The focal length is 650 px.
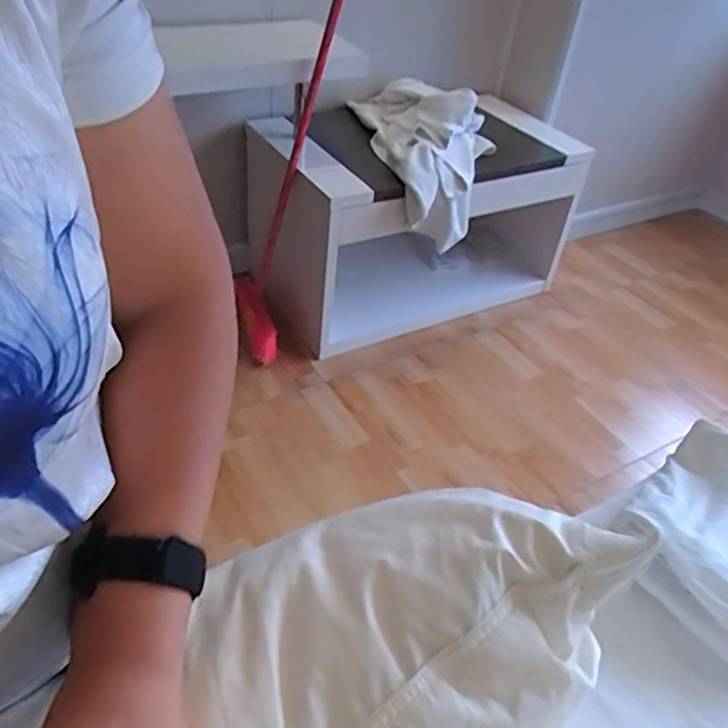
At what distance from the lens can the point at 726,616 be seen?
0.69 metres

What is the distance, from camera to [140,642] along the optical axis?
1.032 feet

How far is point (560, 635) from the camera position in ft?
1.27

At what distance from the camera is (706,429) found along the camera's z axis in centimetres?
87.0

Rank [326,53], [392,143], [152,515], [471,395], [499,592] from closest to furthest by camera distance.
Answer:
[152,515], [499,592], [326,53], [392,143], [471,395]

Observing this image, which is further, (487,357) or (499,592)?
(487,357)

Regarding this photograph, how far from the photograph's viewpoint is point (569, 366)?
1.83 metres

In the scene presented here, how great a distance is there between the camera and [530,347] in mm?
1909

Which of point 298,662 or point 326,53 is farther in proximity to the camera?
point 326,53

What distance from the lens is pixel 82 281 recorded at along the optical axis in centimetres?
23.8

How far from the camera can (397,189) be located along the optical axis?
145.1 cm

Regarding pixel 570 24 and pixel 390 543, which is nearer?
pixel 390 543

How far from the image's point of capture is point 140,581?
1.053 feet

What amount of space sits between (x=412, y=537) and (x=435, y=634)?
0.221ft

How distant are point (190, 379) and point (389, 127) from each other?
141.1 centimetres

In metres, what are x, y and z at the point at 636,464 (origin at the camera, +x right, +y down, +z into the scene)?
(0.679, 0.250, 1.622)

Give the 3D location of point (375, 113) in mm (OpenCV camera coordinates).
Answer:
(30, -649, 1681)

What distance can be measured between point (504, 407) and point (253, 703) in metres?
1.41

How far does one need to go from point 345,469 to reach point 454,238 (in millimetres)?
610

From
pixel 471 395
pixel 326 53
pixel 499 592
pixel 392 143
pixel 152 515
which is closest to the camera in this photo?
pixel 152 515

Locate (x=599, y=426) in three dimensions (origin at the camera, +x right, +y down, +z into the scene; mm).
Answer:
(611, 161, 1684)

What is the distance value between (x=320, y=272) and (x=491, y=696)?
1281 mm

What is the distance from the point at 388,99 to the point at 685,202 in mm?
1443
